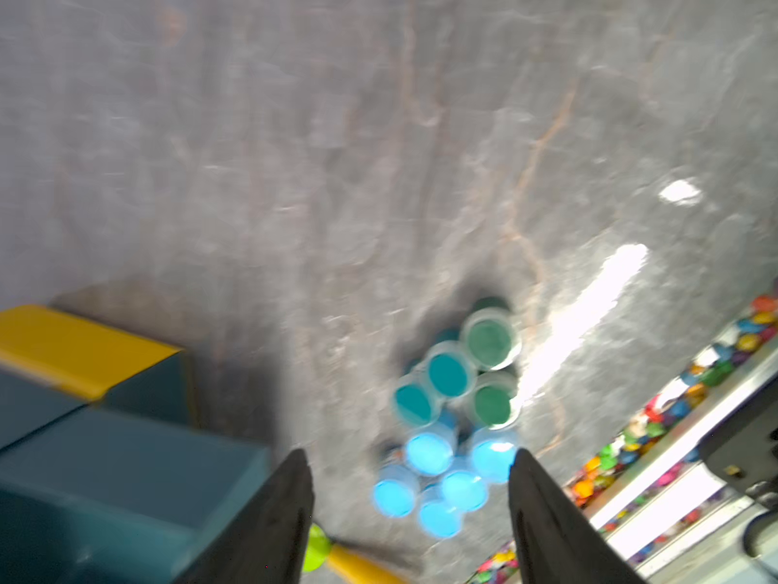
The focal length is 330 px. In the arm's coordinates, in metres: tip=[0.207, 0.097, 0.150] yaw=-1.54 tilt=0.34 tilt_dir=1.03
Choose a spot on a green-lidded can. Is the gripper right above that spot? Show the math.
Green-lidded can: pixel (489, 337)
Where the gripper would land: (466, 305)
Error right in the picture: about 0.019 m
Error up in the picture: about -0.006 m
Picture right, in the arm's axes = (cos(yaw), sin(yaw)) = (cos(-1.54), sin(-1.54)) = (0.031, -1.000)
Picture up, in the arm's axes = (-sin(yaw), cos(yaw)) = (1.000, 0.031)
Move = error right * picture right + error up * picture up = 0.019 * (0.031, -1.000) + (-0.006) * (1.000, 0.031) = (-0.005, -0.019) m
Target = tip + move = (0.207, 0.097) + (-0.005, -0.019) = (0.202, 0.078) m
Length of the move = sqrt((-0.005)^2 + (-0.019)^2) = 0.01965 m
Lined up (within 0.02 m)? 0.01965 < 0.02, so yes
